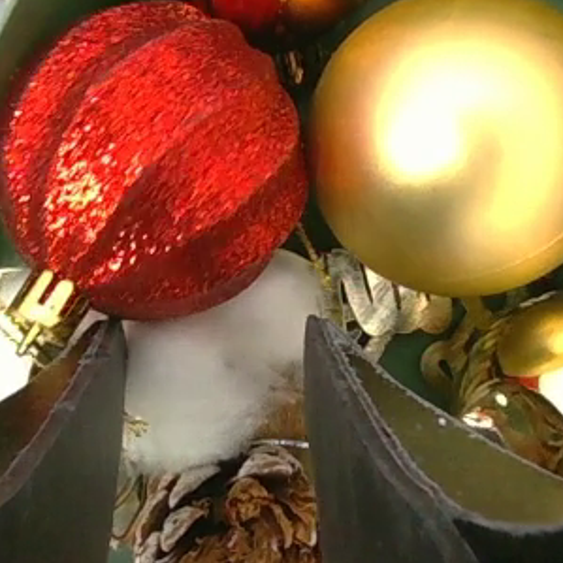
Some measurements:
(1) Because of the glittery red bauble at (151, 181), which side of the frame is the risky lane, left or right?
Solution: Left
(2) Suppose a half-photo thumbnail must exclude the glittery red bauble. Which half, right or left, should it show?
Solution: Right
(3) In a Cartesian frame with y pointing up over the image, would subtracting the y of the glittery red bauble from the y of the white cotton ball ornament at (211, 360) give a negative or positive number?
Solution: Negative
